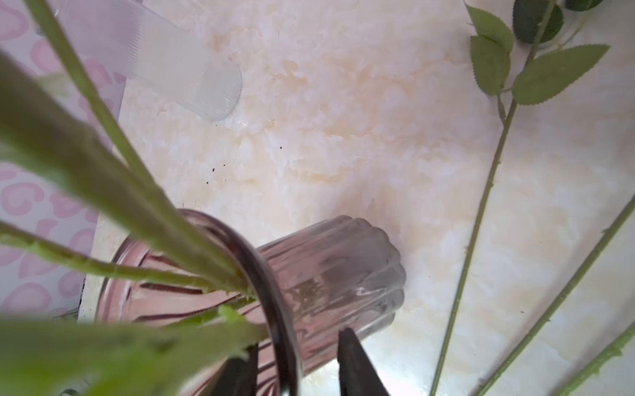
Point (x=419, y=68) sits 27.3 centimeters from the camera.
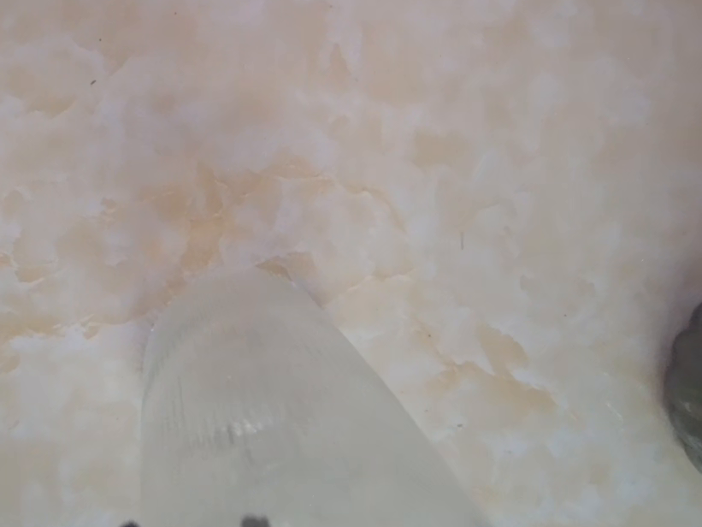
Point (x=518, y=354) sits 30.0 centimeters from the camera.
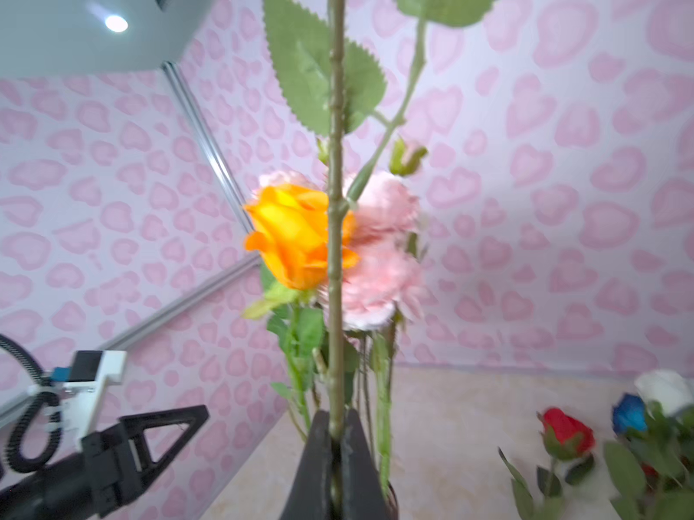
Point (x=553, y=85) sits 43.0 centimeters from the camera.
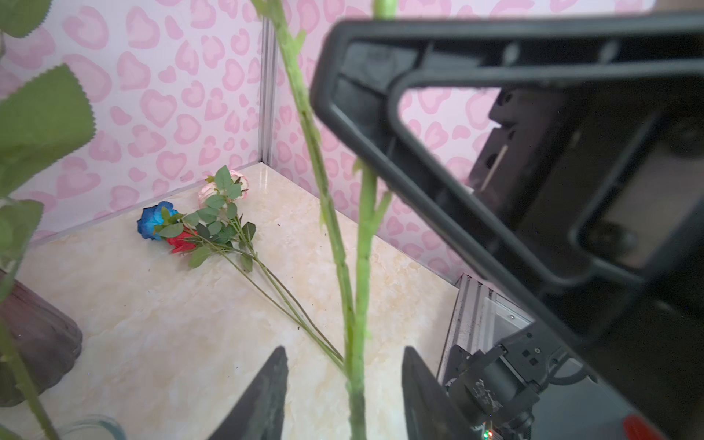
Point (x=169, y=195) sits 63.8 centimeters from the camera.
